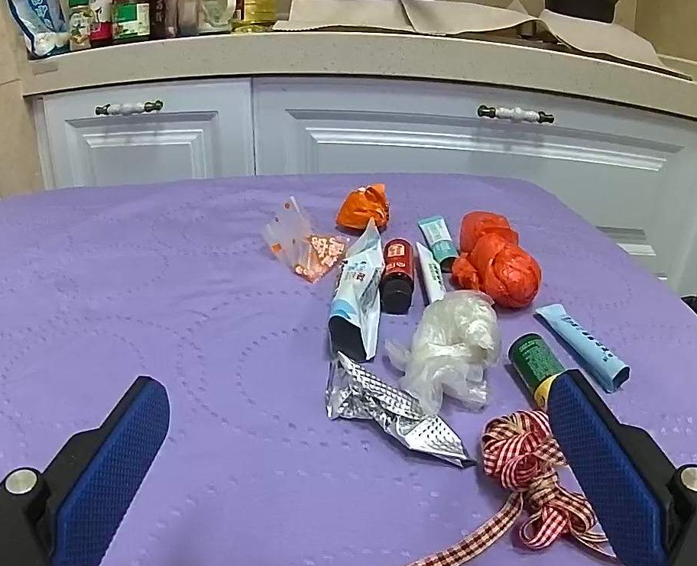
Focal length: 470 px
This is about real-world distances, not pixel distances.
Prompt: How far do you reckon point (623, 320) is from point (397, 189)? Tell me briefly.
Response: The distance from point (623, 320) to point (397, 189) is 296 mm.

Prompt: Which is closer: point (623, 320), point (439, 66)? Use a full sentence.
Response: For point (623, 320) versus point (439, 66), closer to the camera is point (623, 320).

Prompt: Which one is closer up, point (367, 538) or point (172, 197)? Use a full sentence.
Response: Between point (172, 197) and point (367, 538), the nearer to the camera turns out to be point (367, 538).

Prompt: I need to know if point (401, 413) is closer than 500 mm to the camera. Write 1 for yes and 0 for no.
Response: 1

